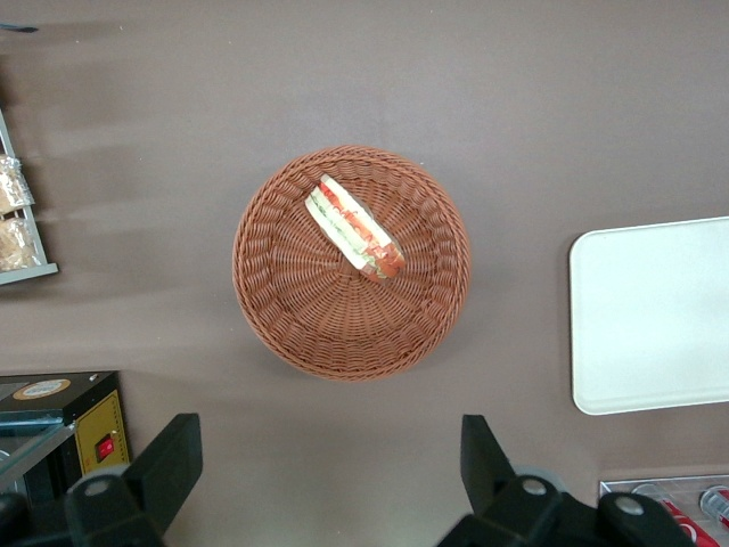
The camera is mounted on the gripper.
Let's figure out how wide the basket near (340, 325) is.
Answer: around 29.0 cm
